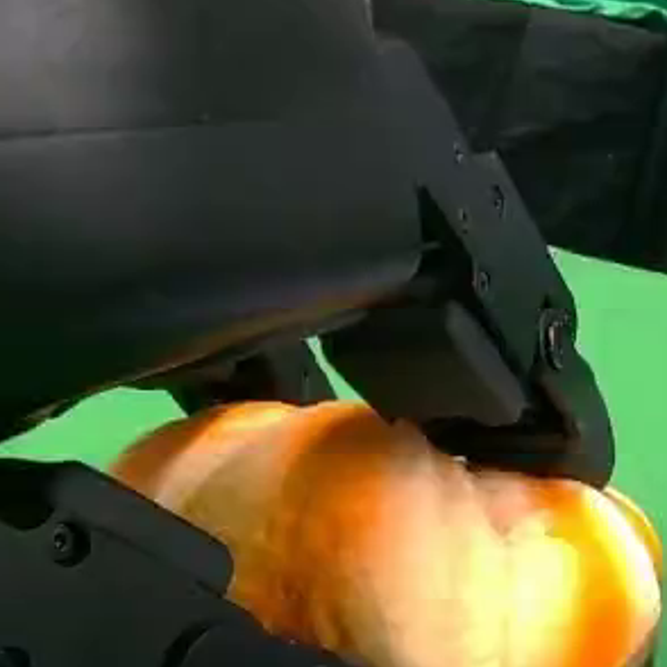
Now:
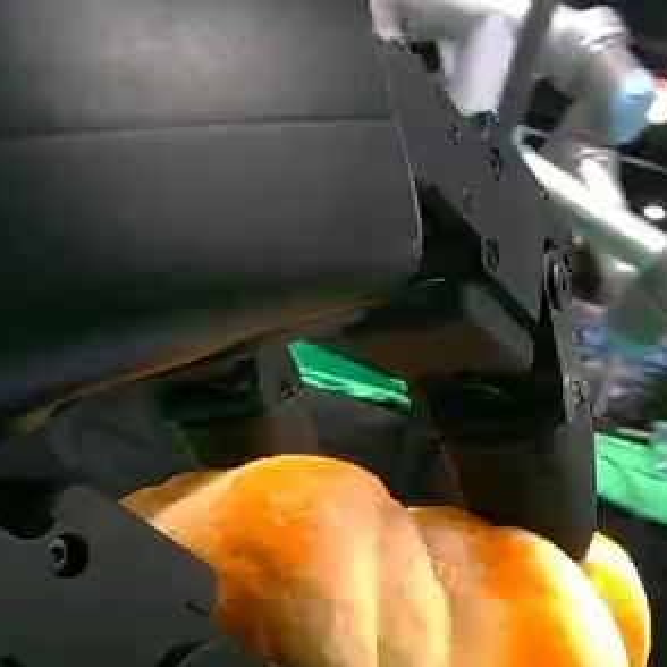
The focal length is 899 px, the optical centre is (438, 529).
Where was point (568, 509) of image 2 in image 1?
moved
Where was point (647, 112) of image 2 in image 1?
out of view
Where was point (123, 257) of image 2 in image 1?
on the gripper
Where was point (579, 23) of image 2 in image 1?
out of view
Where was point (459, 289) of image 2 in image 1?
on the gripper
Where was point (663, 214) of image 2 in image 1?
out of view
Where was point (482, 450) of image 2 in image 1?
moved
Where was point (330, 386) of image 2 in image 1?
[578, 8]
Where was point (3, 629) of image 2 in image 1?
on the gripper
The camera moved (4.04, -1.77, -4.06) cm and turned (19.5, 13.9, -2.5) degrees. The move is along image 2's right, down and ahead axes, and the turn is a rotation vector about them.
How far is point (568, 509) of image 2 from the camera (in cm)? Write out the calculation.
In image 1: it moved, so can't triangulate
Depth by eye: about 14.8 cm
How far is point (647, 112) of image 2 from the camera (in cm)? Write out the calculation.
In image 1: out of view, so can't triangulate
Depth by eye: about 164.0 cm
